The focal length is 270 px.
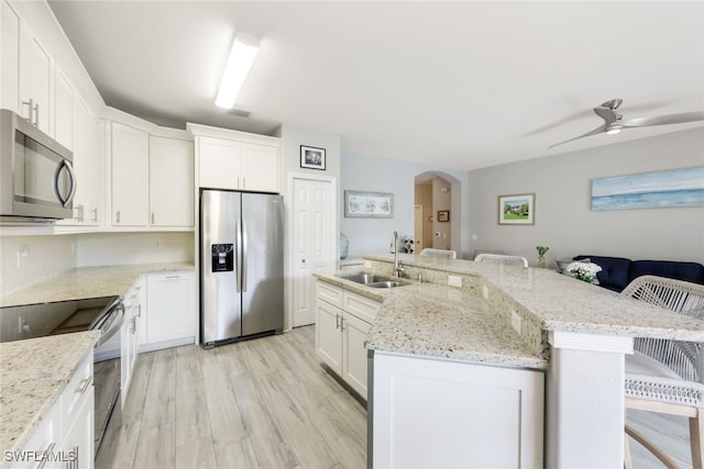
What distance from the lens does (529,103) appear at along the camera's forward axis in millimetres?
2838

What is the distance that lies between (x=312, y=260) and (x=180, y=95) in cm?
230

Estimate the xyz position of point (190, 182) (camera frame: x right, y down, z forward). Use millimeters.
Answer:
(-1895, -608, 3213)

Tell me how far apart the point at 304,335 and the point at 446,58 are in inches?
124

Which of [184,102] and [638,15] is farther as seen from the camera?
[184,102]

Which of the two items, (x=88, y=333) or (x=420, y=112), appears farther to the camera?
(x=420, y=112)

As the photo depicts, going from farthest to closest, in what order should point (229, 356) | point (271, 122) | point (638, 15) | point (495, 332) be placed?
point (271, 122) > point (229, 356) > point (638, 15) > point (495, 332)

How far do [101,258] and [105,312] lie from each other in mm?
2104

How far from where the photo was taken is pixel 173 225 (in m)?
3.11

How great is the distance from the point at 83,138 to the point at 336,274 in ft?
7.46

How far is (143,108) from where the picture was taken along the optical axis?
2961mm

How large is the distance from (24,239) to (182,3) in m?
1.93

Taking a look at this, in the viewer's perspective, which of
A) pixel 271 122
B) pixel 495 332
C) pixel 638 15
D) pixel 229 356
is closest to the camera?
pixel 495 332

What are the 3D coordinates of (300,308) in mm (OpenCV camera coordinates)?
(-676, 974, 3611)

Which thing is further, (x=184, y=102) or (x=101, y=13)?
(x=184, y=102)

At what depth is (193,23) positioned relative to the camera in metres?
1.73

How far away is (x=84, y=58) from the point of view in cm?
206

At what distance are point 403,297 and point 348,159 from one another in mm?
3393

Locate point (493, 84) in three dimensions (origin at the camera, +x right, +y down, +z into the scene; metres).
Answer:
(1.27, -1.35, 2.46)

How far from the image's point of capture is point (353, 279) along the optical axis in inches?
102

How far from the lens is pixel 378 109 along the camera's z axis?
3.03 meters

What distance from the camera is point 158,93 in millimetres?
2637

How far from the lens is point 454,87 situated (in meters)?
2.53
